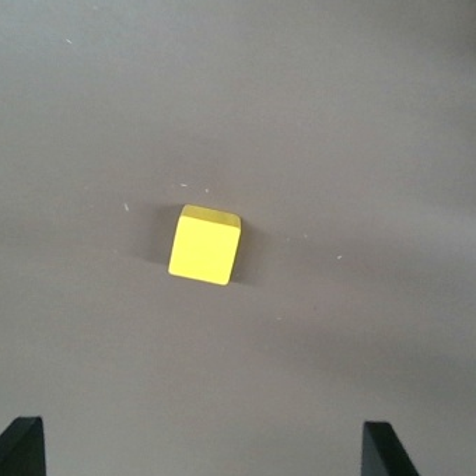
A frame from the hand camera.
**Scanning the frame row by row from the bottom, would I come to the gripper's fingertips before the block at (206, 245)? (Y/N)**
Y.

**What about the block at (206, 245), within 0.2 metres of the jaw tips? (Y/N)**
N.

